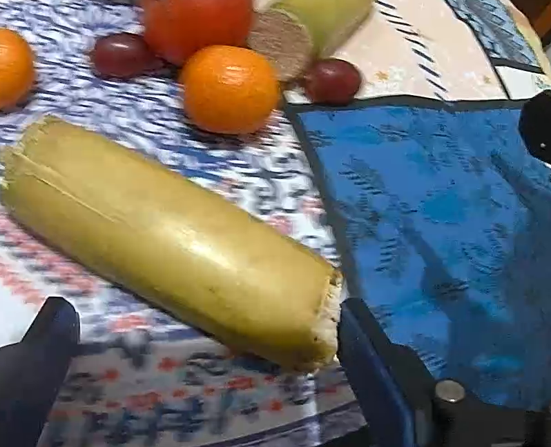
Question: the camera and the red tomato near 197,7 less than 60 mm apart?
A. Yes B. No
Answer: B

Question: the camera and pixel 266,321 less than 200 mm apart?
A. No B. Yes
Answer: B

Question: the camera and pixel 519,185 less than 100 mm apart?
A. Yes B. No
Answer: B

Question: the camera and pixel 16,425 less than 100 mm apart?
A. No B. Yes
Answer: B

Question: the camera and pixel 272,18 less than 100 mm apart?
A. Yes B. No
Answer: B

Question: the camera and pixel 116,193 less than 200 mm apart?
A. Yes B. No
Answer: A

